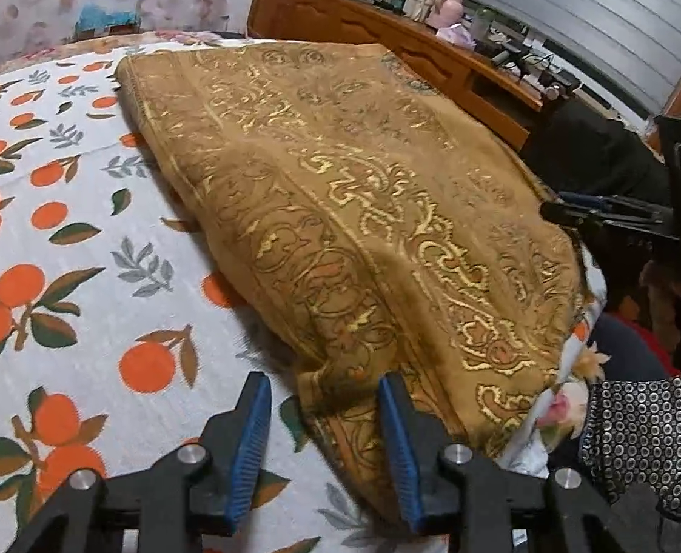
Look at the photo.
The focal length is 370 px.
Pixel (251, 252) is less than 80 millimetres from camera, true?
No.
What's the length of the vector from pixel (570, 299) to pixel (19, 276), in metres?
0.284 metres or so.
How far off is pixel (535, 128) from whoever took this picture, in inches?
I'd estimate 28.4 inches.
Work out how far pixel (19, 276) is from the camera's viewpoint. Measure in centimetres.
It's roughly 12.3 centimetres from the lens.
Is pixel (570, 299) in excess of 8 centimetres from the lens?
Yes.
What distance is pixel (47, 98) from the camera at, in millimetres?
211 millimetres from the camera.
